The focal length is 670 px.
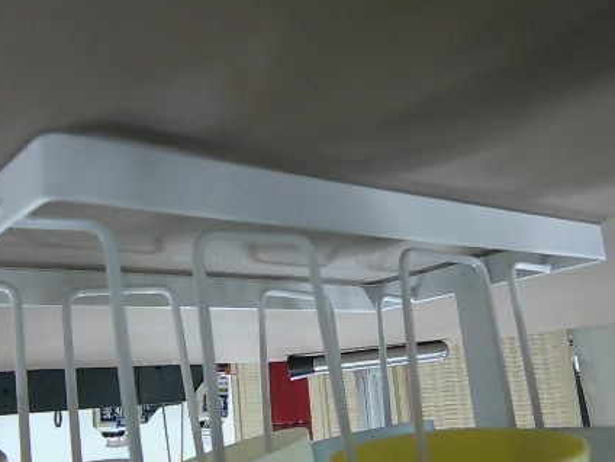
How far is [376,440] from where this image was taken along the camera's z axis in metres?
0.233

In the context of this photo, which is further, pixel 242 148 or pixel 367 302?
pixel 367 302

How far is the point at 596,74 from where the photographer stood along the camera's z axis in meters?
0.141

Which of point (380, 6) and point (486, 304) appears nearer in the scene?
point (380, 6)

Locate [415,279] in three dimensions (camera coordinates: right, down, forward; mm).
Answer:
(56, 25, 354)

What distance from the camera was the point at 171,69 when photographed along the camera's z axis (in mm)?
120

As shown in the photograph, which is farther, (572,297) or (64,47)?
(572,297)

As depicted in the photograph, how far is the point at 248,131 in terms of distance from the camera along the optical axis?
0.150 meters

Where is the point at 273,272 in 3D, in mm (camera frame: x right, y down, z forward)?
(-16, 19, 311)

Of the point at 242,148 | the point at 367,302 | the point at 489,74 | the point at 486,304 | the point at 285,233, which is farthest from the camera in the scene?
the point at 367,302

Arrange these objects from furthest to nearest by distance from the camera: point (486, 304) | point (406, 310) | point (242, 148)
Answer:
1. point (486, 304)
2. point (406, 310)
3. point (242, 148)

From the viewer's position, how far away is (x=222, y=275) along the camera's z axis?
30.8 centimetres

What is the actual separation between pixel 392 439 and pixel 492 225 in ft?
0.264

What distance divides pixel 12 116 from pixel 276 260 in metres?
0.165

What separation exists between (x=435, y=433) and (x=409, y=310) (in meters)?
0.044

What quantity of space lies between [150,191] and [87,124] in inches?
0.77

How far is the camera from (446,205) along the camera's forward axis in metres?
0.217

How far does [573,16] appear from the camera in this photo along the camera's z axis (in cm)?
11.8

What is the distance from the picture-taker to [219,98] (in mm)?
133

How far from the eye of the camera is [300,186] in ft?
0.586

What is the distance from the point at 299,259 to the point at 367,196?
98 mm

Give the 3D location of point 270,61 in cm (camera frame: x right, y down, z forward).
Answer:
(-0.7, -3.0, 12.1)

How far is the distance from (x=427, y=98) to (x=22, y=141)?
86 mm
